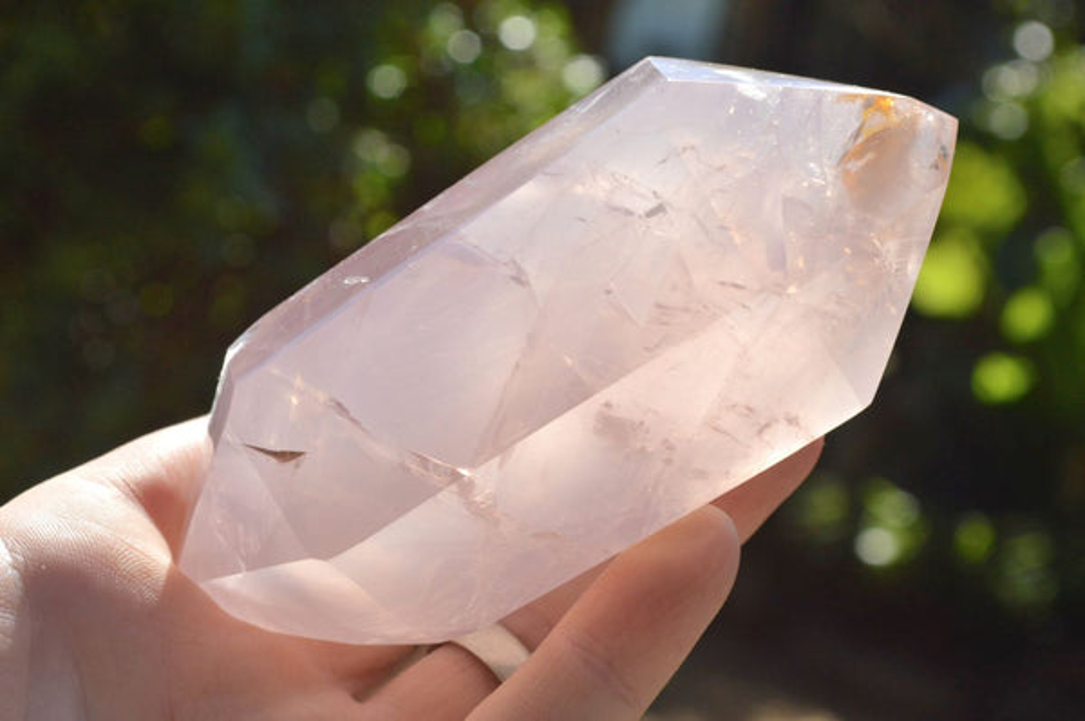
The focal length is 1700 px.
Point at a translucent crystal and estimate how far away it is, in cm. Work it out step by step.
Location: (566, 351)
Edge pixels: (198, 579), (946, 118)
Span in pixels = √((946 - 198)² + (579 - 118)²) = 879 px
Actual span ≈ 13.0 cm
Depth = focal length · actual span / span in pixels = 1700 · 13.0 / 879 = 25.1 cm
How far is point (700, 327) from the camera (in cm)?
25.1
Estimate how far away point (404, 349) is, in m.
0.248
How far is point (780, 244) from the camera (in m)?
0.252
